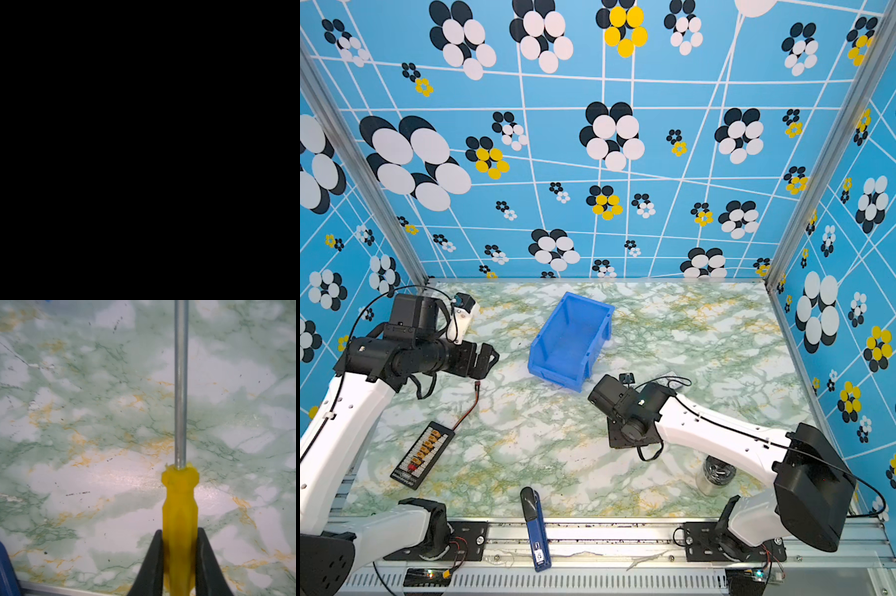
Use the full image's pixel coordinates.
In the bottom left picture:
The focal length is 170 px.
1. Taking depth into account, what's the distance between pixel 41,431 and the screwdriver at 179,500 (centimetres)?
The distance is about 17.4cm.
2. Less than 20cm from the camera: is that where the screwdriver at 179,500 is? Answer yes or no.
Yes.
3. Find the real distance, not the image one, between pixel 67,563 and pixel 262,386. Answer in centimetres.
Just about 28.3cm.
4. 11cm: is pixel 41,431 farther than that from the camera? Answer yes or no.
Yes.
